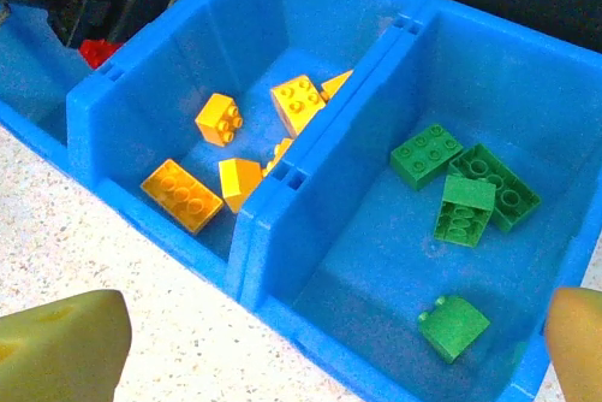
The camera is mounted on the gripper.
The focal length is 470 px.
Q1. If the image were rotated 90 degrees counterclockwise, would the green lego located at (417,160) be below or above the yellow brick located at (297,100)?
A1. above

Q2. Would rotating the camera to the right push the green lego located at (417,160) further from the centre of view?
A2. no

Q3. To switch this shot from landscape to portrait, suppose you rotate it a quarter turn to the left, counterclockwise. Would the yellow brick located at (297,100) then sit below or above the yellow lego located at (188,200)?
A3. above

